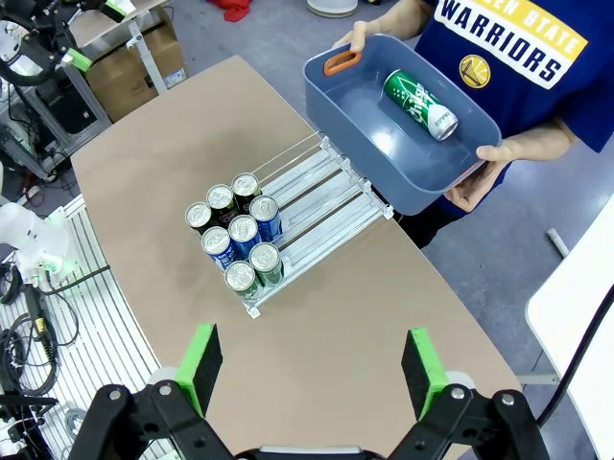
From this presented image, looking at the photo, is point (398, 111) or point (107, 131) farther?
point (107, 131)

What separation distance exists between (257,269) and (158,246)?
0.977ft

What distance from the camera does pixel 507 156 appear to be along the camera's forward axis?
469 mm

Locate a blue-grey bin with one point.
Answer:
(403, 163)

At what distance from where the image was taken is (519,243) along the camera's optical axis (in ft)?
5.53

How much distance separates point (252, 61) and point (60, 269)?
5.851ft

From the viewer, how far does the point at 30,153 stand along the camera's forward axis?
60.37 inches

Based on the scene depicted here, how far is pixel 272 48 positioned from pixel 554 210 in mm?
2112

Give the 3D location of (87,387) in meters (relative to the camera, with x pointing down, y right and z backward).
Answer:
(0.401, -0.588, -0.738)

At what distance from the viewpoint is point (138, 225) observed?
753 millimetres

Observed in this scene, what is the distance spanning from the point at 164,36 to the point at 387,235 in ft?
6.08

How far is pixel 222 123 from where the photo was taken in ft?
2.79

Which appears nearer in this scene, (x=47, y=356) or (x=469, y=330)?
(x=469, y=330)

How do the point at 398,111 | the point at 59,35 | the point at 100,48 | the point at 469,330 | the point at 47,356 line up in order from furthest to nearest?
the point at 100,48, the point at 47,356, the point at 469,330, the point at 398,111, the point at 59,35

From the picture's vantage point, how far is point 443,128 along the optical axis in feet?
1.74

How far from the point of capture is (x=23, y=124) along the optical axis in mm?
1649

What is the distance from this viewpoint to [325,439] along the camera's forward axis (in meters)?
0.60

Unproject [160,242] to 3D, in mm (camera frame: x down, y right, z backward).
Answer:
(10, -330, -738)
